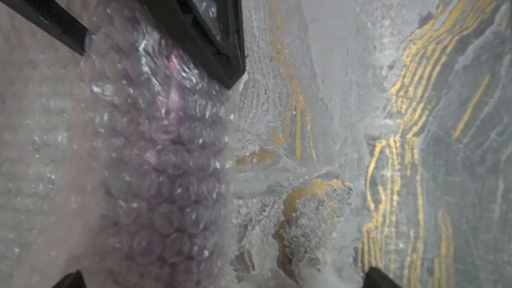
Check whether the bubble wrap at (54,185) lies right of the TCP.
no

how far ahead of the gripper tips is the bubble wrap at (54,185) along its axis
73 mm

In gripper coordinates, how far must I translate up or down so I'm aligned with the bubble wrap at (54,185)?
20 mm down

